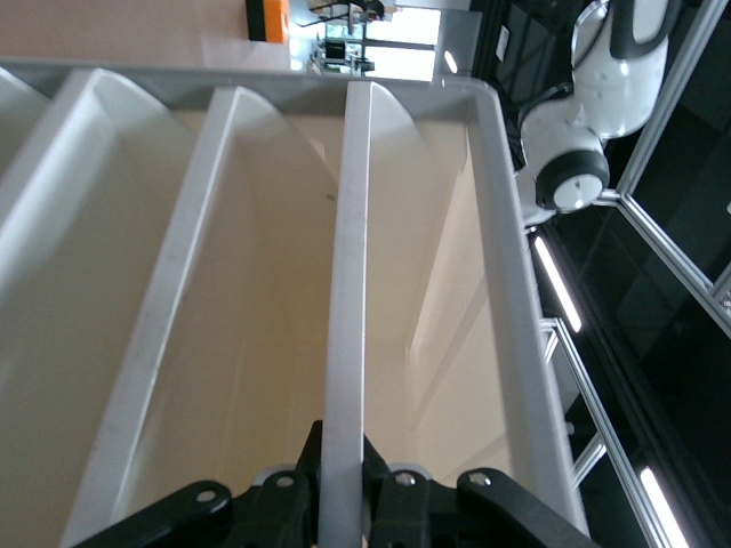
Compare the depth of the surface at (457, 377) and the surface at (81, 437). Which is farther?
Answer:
the surface at (457, 377)
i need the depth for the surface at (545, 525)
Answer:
9.2 cm
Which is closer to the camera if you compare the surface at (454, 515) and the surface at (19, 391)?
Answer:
the surface at (454, 515)
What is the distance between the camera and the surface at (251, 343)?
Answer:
27.5 cm
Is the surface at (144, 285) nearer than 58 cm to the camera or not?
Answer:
yes
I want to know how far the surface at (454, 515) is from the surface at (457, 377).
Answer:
15.2 cm
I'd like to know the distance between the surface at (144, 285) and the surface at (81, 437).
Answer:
8.4 cm
